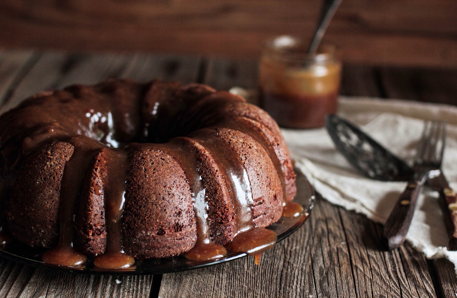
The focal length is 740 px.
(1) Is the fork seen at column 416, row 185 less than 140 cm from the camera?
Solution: Yes
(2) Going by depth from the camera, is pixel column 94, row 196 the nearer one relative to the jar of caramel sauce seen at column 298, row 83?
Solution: Yes
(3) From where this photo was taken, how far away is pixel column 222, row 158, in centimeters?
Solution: Estimated at 53.8 cm.
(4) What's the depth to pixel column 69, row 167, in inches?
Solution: 20.4 in from the camera.
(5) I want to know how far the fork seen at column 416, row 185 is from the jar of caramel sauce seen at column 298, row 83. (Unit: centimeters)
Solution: Roughly 18.0 cm in a straight line.
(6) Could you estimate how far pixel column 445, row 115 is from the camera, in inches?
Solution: It's 30.8 in away.
